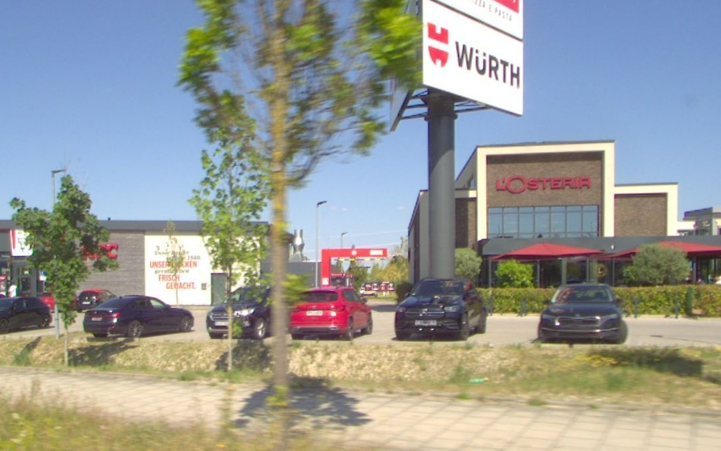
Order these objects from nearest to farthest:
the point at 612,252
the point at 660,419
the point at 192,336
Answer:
the point at 660,419 → the point at 192,336 → the point at 612,252

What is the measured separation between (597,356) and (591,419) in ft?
18.3

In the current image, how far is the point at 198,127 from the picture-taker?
4.63 m

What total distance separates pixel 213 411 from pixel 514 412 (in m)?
3.49

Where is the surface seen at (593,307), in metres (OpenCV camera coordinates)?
(5.43, 1.90, 16.30)

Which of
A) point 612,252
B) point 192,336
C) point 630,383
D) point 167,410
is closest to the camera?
point 167,410

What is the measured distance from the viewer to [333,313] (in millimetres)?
18846

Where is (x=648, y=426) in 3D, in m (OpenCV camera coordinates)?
(2.83, 1.93, 6.80)

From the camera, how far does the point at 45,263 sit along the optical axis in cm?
1663

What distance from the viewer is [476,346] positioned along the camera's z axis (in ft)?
55.1

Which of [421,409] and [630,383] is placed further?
[630,383]

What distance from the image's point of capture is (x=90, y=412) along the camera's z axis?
6437 mm

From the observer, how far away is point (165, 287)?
46.5 meters

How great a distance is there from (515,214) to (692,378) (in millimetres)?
33613

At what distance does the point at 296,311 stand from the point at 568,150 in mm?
40499

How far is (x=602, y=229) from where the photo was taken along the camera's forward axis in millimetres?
42511

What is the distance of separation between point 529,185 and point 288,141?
3977 centimetres

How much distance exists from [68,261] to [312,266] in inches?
1179

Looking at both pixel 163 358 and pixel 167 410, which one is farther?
pixel 163 358

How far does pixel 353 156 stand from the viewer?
4.64m

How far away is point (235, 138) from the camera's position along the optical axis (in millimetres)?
4556

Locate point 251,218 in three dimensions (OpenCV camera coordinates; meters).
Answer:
(-2.59, -0.16, 15.39)

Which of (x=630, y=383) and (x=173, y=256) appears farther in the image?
(x=173, y=256)
